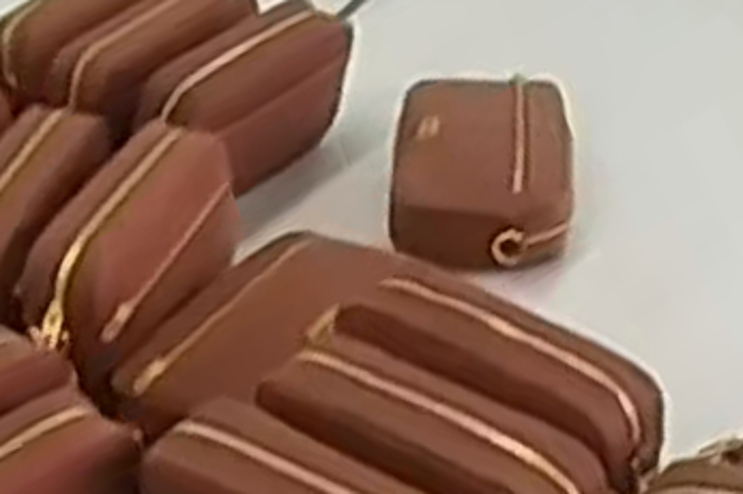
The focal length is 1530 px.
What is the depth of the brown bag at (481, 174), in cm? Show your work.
Endpoints: (481, 79), (481, 272)
Real span ≈ 13.9 cm
Apparent span = 272 − 79 = 193 px
Depth = focal length × real span / apparent span = 1530 × 13.9 / 193 = 110.2 cm
